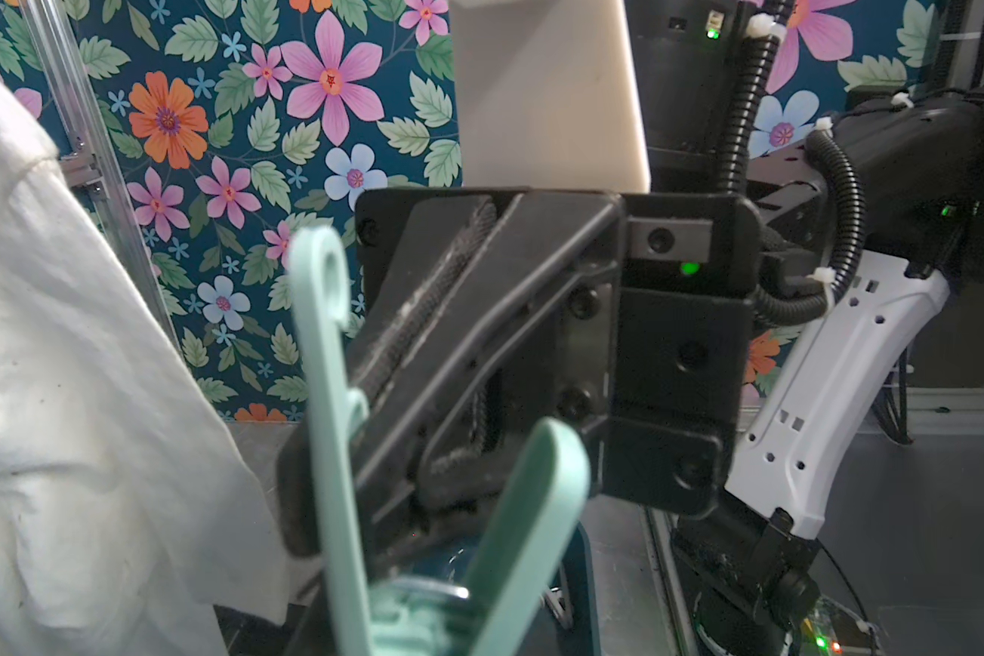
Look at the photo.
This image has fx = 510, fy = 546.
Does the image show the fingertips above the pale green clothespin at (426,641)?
yes
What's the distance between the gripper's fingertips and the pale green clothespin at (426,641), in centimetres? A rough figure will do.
4 centimetres
